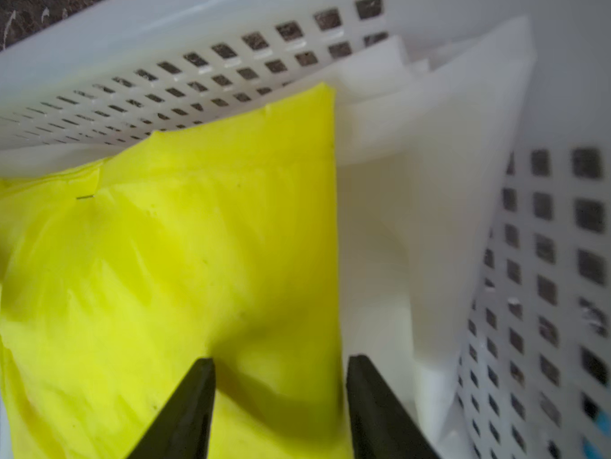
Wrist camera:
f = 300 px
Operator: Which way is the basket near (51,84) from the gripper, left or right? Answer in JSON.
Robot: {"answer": "left"}
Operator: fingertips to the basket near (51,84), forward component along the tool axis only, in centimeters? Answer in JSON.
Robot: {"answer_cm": 4.7}
